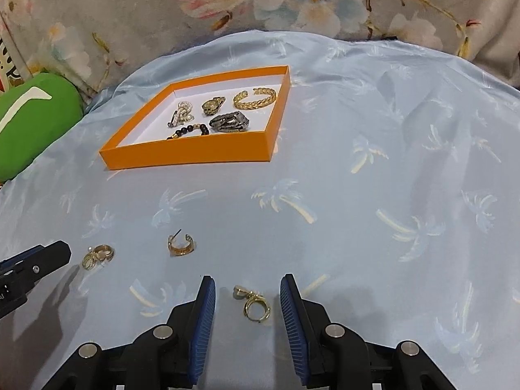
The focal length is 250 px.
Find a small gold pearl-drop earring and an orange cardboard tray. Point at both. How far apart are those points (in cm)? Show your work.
Small gold pearl-drop earring: at (254, 303), depth ≈ 13.8 cm
Orange cardboard tray: at (188, 153), depth ≈ 23.6 cm
Gap in the image plane ≈ 12.8 cm
Depth gap = 23.6 − 13.8 = 9.8 cm
Straight-line distance = √(gap in the image plane² + depth gap²) = √(12.8² + 9.8²) = 16.1 cm
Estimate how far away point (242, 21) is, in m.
0.39
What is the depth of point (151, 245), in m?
0.18
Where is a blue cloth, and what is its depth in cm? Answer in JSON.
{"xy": [388, 175], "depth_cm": 18.4}
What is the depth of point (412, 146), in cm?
20.0
